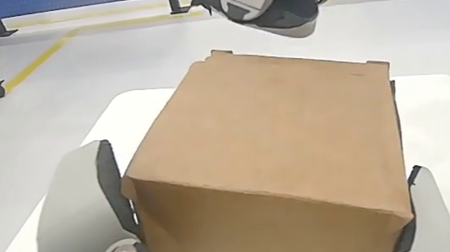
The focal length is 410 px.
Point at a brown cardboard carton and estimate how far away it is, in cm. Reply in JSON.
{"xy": [273, 127], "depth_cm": 12.6}
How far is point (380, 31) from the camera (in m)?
2.346
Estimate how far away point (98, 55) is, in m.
2.585
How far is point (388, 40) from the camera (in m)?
2.240
